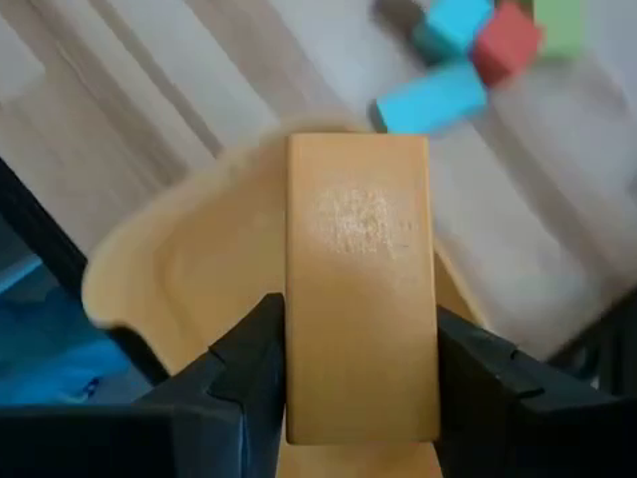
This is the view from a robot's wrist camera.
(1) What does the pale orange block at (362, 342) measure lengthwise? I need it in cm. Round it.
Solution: Approx. 6 cm
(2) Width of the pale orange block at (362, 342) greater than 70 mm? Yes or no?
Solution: No
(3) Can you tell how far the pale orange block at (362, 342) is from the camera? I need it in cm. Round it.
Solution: Approx. 9 cm
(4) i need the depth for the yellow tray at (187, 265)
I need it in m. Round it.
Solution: Approx. 0.25 m
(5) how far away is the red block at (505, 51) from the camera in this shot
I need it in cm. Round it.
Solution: Approx. 23 cm
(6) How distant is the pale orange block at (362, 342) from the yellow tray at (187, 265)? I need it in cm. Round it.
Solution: Approx. 19 cm
